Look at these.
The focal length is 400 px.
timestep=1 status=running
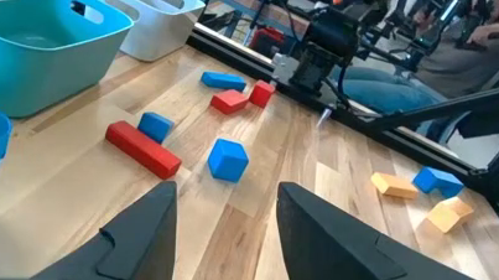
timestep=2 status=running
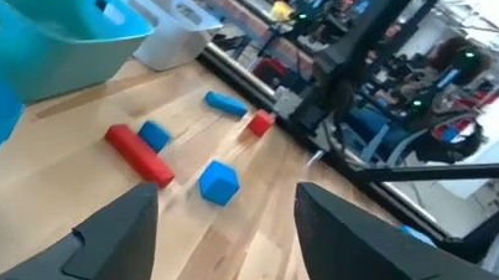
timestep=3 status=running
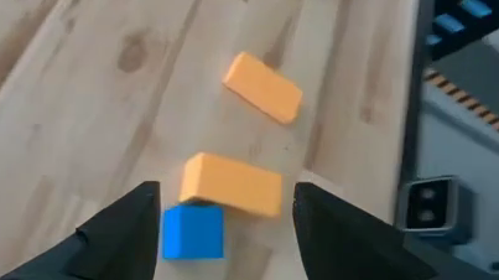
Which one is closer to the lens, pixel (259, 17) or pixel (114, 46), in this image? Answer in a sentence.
From the camera's viewpoint, the closer of pixel (259, 17) and pixel (114, 46) is pixel (114, 46).
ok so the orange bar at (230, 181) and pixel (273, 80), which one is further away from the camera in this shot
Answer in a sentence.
As for the orange bar at (230, 181) and pixel (273, 80), the farther away is pixel (273, 80).
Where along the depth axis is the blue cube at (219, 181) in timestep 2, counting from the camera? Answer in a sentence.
The camera is separated from the blue cube at (219, 181) in timestep 2 by 40.1 centimetres.
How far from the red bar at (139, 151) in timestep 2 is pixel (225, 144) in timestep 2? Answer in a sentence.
The Euclidean distance from pixel (225, 144) in timestep 2 to the red bar at (139, 151) in timestep 2 measures 18.5 centimetres.
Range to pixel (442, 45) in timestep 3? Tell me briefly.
Pixel (442, 45) in timestep 3 sits 71.4 centimetres from the camera.
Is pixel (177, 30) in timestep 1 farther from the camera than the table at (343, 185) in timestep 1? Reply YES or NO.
YES.
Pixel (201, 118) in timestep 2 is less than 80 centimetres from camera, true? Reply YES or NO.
YES.
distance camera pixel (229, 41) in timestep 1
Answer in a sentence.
Seen from the camera, pixel (229, 41) in timestep 1 lies at a depth of 81.4 centimetres.
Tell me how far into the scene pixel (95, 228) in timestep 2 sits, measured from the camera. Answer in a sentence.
From the look of it, pixel (95, 228) in timestep 2 is 7.2 centimetres from the camera.
